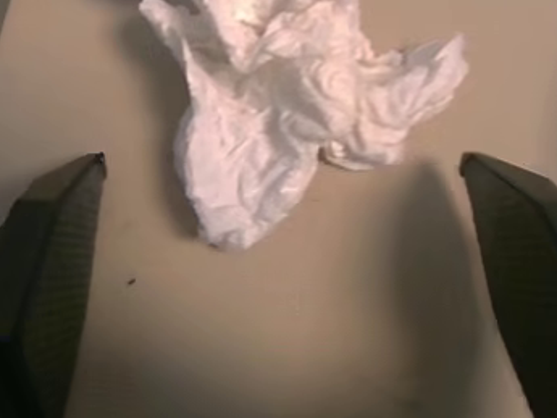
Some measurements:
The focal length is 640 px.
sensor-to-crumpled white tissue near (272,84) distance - 4.8 in
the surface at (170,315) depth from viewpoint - 4.7 in
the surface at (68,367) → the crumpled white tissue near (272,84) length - 2.4 in
